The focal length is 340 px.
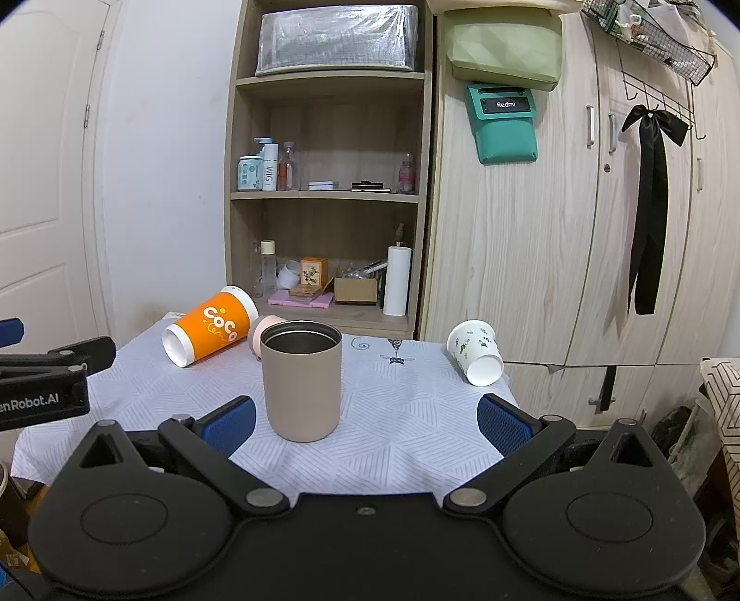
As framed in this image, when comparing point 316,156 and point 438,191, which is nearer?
point 438,191

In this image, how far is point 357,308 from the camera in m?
0.943

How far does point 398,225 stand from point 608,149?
658 millimetres

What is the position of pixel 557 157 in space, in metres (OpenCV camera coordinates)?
(0.425, -0.357, 0.611)

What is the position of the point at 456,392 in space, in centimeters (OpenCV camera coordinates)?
(11.8, 9.4, 42.6)

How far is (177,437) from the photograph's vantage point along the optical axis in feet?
0.243

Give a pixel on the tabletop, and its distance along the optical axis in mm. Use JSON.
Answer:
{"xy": [401, 417], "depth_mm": 372}

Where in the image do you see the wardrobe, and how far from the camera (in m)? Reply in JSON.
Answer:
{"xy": [532, 258], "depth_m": 0.699}

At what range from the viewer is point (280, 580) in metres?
0.037

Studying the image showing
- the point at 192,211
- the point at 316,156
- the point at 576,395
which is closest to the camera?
the point at 576,395

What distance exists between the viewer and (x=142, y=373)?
403 mm

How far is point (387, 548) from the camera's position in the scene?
0.045 m

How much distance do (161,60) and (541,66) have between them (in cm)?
137.5

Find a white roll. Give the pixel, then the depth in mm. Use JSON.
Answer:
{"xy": [397, 279], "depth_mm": 878}

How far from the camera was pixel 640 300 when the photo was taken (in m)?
0.604

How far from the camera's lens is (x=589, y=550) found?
3.6 cm

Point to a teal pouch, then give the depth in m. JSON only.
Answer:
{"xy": [503, 125], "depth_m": 0.575}

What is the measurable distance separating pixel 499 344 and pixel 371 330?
1.029 ft

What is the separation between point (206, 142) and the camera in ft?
3.441

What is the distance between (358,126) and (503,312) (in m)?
0.689
